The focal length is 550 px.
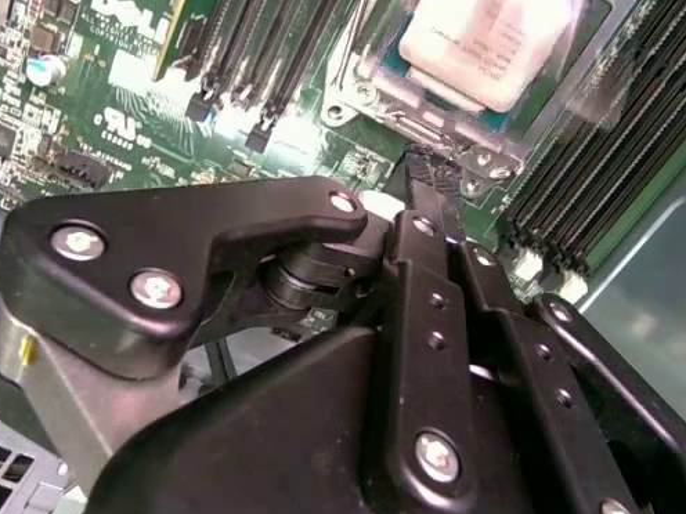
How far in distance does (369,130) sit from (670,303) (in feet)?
0.377

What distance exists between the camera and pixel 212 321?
3.85 inches

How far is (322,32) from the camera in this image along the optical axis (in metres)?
0.172

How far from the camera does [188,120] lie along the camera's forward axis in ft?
0.632

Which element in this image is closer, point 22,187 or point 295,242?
point 295,242

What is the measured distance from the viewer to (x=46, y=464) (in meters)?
0.215

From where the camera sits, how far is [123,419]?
6.8cm

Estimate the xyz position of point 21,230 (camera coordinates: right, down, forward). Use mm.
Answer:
(-40, -3, 70)

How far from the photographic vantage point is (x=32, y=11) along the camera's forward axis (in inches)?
6.94

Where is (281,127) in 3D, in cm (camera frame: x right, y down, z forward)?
(-2.1, -4.5, 19.1)

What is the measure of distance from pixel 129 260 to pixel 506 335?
62 millimetres

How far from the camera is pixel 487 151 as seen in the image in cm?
18.4

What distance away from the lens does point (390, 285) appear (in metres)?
0.098

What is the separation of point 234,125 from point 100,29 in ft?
0.182

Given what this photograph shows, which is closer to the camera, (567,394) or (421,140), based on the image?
(567,394)

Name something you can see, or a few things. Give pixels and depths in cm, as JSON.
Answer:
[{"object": "silvery cover", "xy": [371, 62], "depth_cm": 17.3}, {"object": "pale chip", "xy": [491, 13], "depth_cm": 16.0}]

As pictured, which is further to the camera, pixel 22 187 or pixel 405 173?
pixel 22 187

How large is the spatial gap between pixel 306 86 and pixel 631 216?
127 mm
